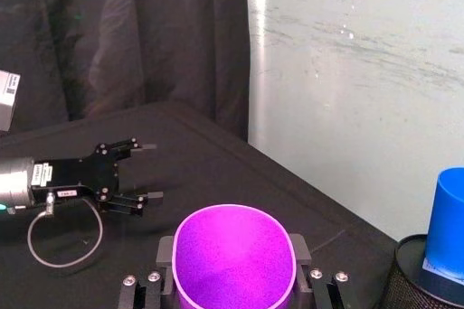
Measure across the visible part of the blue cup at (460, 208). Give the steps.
Physical size ≈ 9.5 cm
Edge pixels: (460, 168), (460, 278)
Apparent size = 278 - 168 = 110 px
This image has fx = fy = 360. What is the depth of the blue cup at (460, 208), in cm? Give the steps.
Depth = focal length · physical size / apparent size = 360 · 9.5 / 110 = 31.1 cm
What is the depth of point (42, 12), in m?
0.730
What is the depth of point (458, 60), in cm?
59.1
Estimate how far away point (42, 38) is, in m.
0.746
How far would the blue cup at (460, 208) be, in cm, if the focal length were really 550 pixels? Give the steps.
Depth = focal length · physical size / apparent size = 550 · 9.5 / 110 = 47.5 cm
